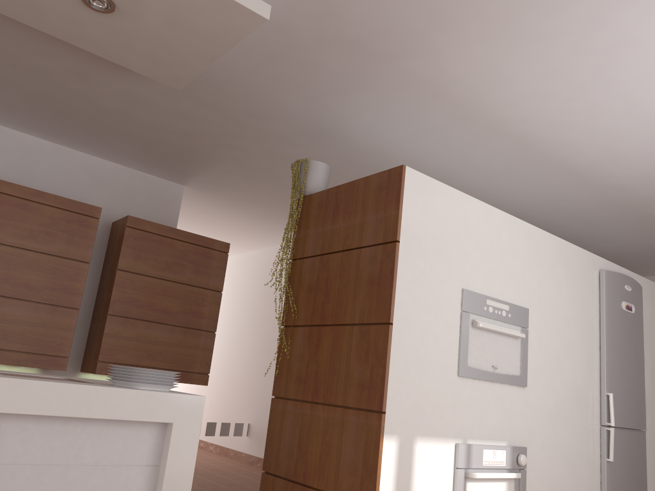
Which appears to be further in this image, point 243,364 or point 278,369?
point 243,364

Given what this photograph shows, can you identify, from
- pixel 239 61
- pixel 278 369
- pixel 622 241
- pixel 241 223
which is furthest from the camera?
pixel 241 223

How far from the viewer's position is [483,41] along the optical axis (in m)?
2.62

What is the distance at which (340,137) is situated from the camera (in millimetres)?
3761

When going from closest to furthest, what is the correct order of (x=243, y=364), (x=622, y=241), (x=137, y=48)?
(x=137, y=48)
(x=622, y=241)
(x=243, y=364)

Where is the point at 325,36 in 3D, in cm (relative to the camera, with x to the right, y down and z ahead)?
(-1, -100, 271)

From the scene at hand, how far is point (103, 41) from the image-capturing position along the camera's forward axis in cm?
272

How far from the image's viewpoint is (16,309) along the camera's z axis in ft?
12.5

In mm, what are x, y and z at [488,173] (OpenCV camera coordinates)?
(1155, -517, 4074)

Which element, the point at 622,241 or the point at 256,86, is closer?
the point at 256,86

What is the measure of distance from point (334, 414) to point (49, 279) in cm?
236

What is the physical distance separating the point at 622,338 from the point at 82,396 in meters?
3.55

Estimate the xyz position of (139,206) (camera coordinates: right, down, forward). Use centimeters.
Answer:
(-159, -33, 480)

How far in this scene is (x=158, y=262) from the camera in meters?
4.46

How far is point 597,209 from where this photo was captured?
452cm

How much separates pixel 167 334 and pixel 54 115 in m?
1.79

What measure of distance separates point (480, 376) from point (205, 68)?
2.13m

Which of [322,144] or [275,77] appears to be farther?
[322,144]

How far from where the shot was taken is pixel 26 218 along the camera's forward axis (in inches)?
154

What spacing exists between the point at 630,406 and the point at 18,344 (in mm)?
4157

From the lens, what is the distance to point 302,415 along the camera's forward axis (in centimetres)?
297

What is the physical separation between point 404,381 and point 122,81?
2.36 m

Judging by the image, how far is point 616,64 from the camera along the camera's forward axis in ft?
8.76
